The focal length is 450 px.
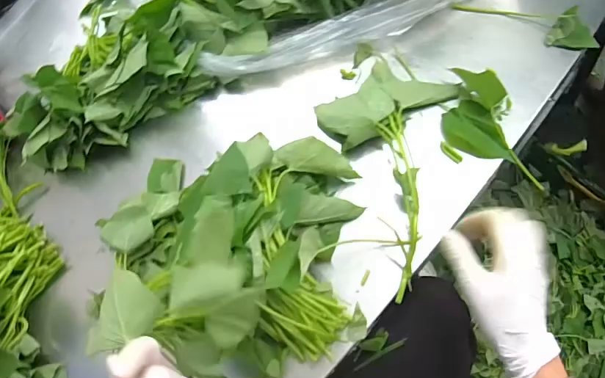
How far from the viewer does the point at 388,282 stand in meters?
0.428

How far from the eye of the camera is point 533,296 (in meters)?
0.323

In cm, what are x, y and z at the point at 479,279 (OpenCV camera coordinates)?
(14.0, 6.7, 33.3)

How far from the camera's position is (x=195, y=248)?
0.362 meters

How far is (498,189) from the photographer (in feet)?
3.457

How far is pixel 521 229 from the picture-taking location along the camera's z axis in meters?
0.351

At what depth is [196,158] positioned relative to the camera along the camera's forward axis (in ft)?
1.813

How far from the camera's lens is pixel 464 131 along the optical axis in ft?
1.539

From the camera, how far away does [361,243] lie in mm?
454

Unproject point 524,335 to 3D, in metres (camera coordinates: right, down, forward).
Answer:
(0.176, 0.107, 0.310)

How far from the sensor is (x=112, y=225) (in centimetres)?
46.3
